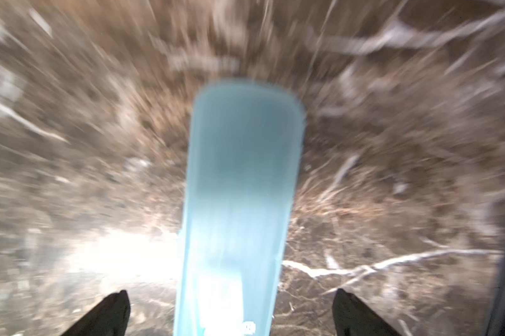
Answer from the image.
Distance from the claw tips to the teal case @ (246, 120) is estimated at 10.5cm.
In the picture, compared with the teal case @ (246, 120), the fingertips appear lower.
